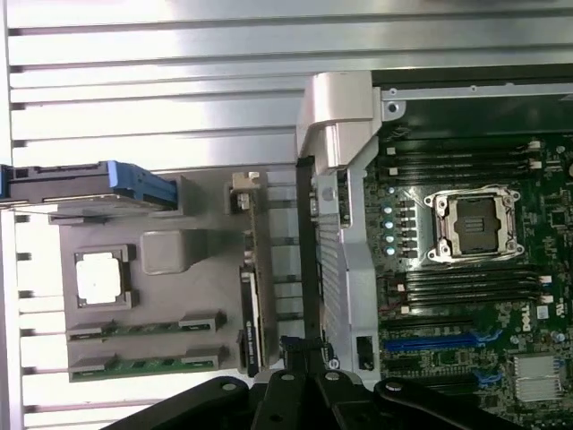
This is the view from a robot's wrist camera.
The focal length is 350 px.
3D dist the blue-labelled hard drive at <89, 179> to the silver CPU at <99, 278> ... 16.7 centimetres
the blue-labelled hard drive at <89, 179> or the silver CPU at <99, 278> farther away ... The silver CPU
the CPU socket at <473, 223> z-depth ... 36.0 centimetres
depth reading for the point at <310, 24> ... 38.3 centimetres
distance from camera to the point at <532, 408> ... 36.0 centimetres
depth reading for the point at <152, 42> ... 37.8 centimetres
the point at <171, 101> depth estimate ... 37.8 centimetres
